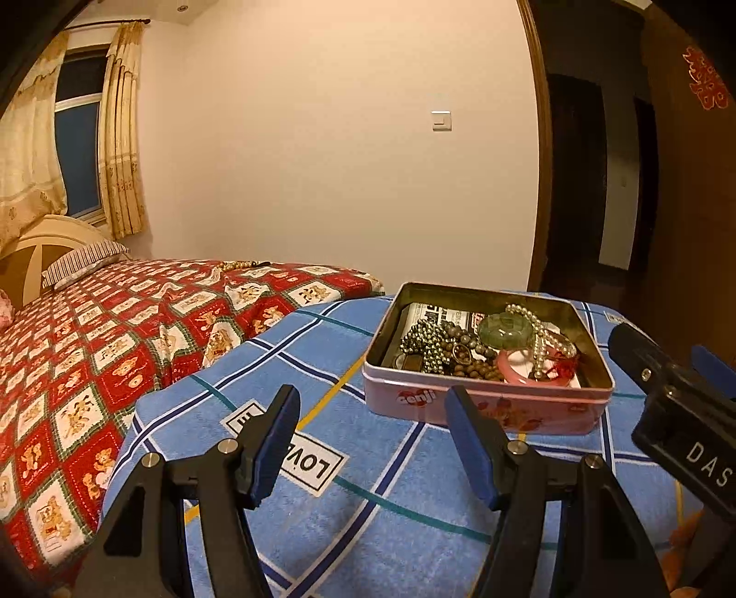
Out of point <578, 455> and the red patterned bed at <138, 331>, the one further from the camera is the red patterned bed at <138, 331>.
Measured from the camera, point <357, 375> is 25.6 cm away.
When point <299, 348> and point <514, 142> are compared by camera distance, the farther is point <514, 142>.
